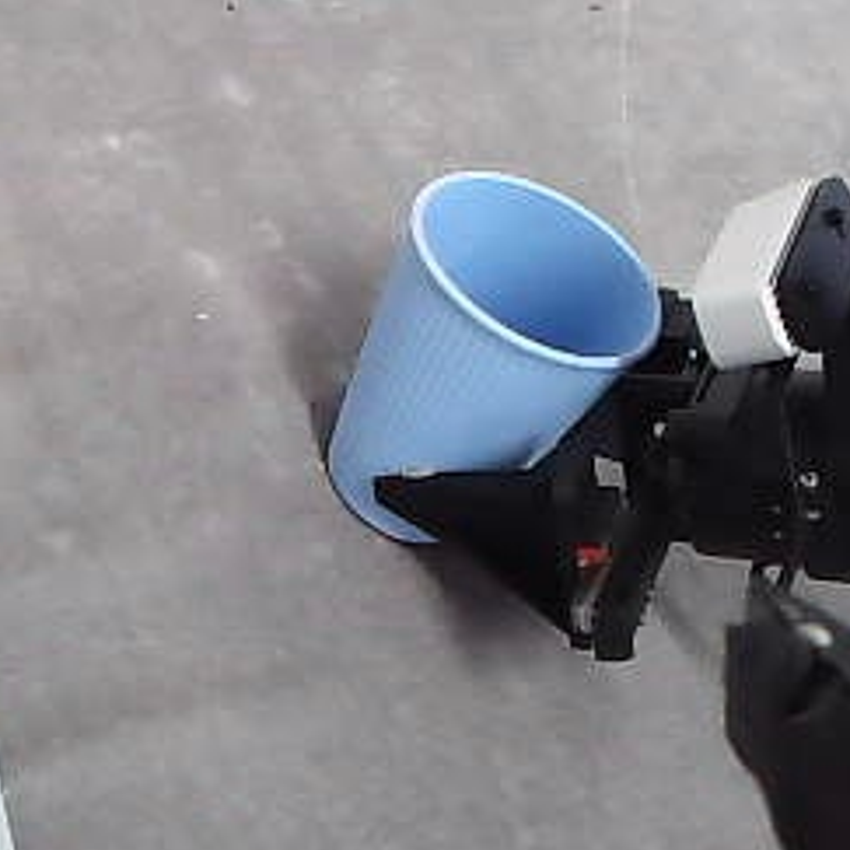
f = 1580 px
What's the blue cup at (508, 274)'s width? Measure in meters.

It's about 0.070 meters across.

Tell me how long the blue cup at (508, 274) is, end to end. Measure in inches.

Probably 4.8 inches.

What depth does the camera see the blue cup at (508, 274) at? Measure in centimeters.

52.0 centimeters or so.

